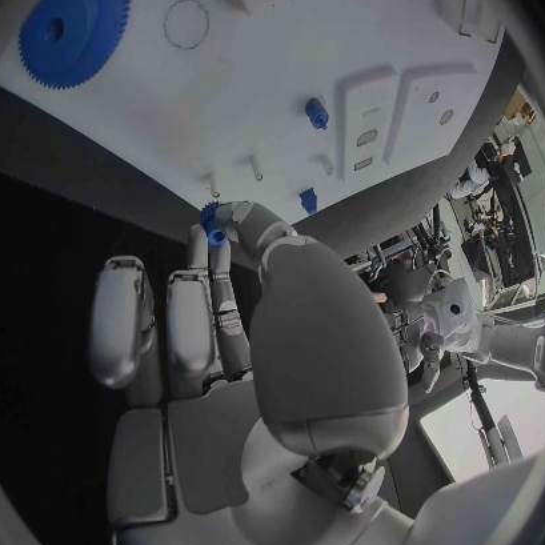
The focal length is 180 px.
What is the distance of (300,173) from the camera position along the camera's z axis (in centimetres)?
18.4

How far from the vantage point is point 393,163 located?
0.658 ft

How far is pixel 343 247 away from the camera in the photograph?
503 mm

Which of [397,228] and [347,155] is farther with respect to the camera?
[397,228]

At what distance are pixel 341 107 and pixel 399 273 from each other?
5.523ft

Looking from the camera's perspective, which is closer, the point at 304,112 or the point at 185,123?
the point at 185,123

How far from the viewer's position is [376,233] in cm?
50.0

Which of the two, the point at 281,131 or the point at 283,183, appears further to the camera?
the point at 283,183

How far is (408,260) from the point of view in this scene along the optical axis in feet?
4.30

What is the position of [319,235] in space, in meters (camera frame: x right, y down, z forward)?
(0.099, -0.063, 0.371)

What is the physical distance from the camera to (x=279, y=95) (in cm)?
10.2

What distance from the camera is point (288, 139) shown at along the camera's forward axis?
0.457ft

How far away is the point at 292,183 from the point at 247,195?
0.172ft

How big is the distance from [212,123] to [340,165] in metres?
0.14

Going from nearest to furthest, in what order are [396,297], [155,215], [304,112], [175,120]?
[175,120] → [304,112] → [155,215] → [396,297]

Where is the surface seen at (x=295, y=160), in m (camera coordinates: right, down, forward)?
(0.023, -0.088, 0.164)

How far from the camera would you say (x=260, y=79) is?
0.290ft

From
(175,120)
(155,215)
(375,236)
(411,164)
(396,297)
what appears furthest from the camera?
(396,297)

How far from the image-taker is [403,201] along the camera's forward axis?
0.35 meters

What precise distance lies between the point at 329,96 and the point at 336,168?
8.6 centimetres

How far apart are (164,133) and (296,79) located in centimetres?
9.5

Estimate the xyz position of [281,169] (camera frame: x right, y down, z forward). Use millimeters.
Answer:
(10, -83, 170)

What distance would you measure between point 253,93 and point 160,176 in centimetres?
9.1
